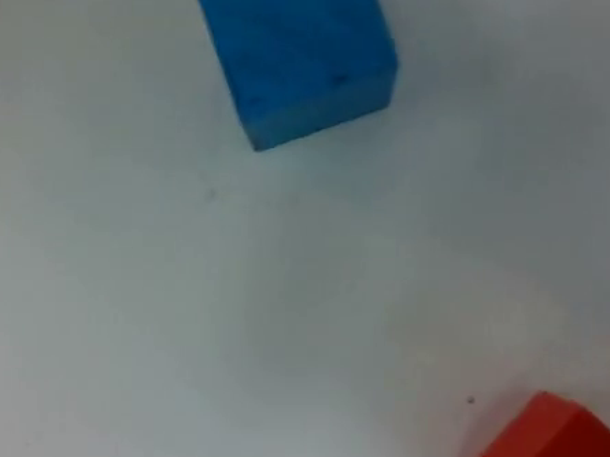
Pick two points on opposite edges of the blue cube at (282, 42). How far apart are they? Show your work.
Real span ~ 4.9 cm
Opposite edges: (221, 64), (381, 8)
Span in the image = sqrt((381 - 221)**2 + (64 - 8)**2) = 170 px
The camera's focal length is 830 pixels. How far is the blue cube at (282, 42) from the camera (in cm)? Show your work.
Distance from the camera = focal length * real span / span in the image = 830 * 4.9 / 170 = 23.9 cm
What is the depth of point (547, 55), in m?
0.283
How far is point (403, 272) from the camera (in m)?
0.286
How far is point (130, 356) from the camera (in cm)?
29.6
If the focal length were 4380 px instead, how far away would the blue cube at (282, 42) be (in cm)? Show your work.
Distance from the camera = focal length * real span / span in the image = 4380 * 4.9 / 170 = 126.2 cm
